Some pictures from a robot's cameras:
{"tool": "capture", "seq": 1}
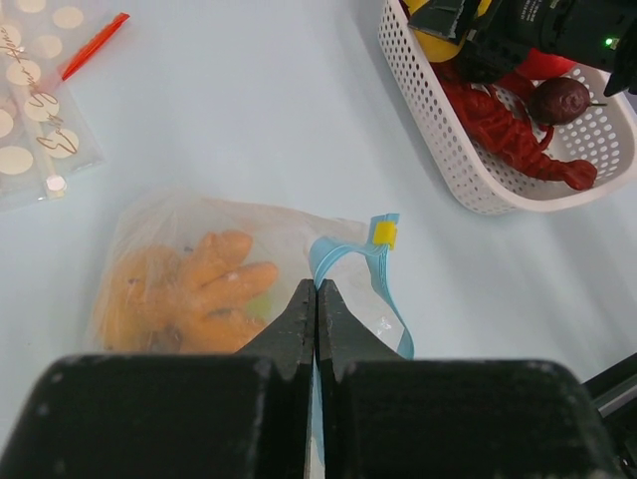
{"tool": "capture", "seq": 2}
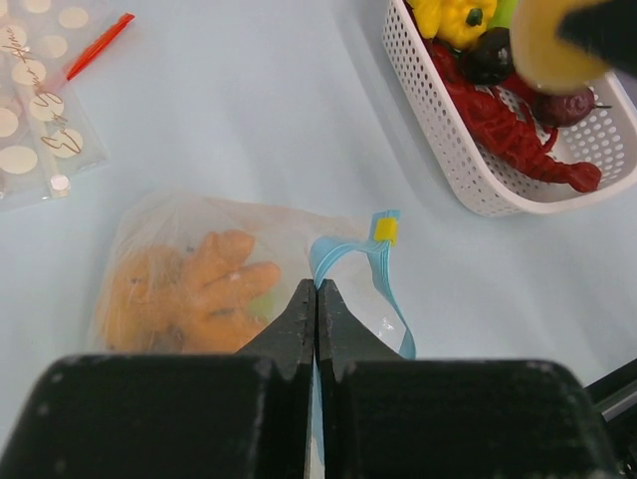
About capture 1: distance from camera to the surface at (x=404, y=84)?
18.4 inches
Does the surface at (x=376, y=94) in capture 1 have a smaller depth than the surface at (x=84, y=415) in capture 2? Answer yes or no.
no
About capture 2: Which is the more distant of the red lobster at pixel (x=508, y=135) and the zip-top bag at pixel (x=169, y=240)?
the red lobster
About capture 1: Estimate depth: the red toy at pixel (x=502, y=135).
17.4 inches
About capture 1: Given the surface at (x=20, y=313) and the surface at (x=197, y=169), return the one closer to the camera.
the surface at (x=20, y=313)
